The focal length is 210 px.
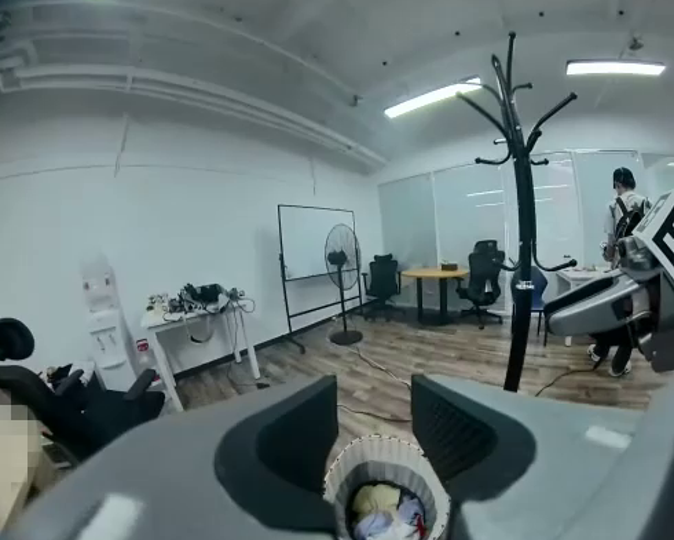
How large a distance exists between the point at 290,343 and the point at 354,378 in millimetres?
1143

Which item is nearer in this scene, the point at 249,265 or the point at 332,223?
the point at 249,265

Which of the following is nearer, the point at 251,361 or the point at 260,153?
the point at 251,361

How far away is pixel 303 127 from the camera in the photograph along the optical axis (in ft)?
7.557

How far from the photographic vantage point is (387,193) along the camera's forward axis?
3618mm

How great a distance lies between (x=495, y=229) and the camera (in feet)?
7.948

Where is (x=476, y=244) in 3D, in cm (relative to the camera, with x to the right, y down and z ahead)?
(168.5, -32.4, 215.8)

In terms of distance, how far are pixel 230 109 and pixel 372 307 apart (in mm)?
3548

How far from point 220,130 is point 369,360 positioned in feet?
9.966

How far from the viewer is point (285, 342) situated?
2.592 meters

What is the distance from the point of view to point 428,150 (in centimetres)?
295.6

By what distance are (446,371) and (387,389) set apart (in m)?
0.557

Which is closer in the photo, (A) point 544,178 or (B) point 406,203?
(A) point 544,178

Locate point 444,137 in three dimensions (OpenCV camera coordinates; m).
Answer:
(1.662, -2.176, 2.716)

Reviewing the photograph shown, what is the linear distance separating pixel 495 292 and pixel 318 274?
90.85 inches

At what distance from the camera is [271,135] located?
253.1 centimetres

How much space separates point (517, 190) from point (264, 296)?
8.404ft

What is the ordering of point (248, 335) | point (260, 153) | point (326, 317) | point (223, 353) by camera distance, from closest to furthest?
point (248, 335) < point (223, 353) < point (260, 153) < point (326, 317)

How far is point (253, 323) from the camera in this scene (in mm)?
2401

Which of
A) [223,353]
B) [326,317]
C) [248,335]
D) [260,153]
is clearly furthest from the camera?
[326,317]

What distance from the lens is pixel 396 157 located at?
3379mm

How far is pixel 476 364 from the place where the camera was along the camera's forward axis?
1496mm

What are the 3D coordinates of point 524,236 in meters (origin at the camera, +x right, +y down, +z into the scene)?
(0.504, -0.097, 0.422)
